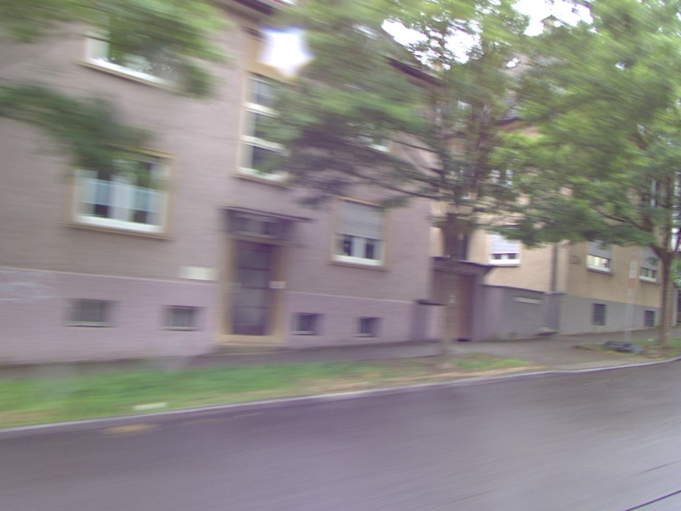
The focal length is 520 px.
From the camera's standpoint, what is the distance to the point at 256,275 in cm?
1353

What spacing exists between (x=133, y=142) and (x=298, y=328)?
6693 mm

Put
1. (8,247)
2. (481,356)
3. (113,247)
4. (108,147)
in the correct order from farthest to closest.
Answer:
(481,356) > (113,247) > (8,247) > (108,147)

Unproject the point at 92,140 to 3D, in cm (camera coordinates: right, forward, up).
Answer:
(-381, 797, 169)

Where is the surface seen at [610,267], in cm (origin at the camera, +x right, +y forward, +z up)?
(1065, 2105, -47)

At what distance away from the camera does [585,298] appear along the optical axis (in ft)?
64.6

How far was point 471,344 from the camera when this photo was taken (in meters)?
14.3

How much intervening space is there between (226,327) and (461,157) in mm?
6237

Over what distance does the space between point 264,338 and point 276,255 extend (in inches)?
76.3

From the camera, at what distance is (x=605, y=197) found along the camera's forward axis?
1360 cm

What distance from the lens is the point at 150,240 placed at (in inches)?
425

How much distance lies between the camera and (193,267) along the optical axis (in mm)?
11318

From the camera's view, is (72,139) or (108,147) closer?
(72,139)

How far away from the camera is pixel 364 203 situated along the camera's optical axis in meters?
14.2

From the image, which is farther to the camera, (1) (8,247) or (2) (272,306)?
(2) (272,306)

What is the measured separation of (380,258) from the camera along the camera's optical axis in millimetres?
14478

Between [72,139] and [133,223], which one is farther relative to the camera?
[133,223]

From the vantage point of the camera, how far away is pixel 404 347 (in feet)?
42.3

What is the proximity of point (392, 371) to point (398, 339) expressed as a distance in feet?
15.6

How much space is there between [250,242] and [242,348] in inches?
93.8

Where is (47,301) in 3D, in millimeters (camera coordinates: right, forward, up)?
(-5493, 9586, -819)

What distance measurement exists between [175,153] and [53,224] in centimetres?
283

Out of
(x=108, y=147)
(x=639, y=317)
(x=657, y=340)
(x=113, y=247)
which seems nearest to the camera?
(x=108, y=147)
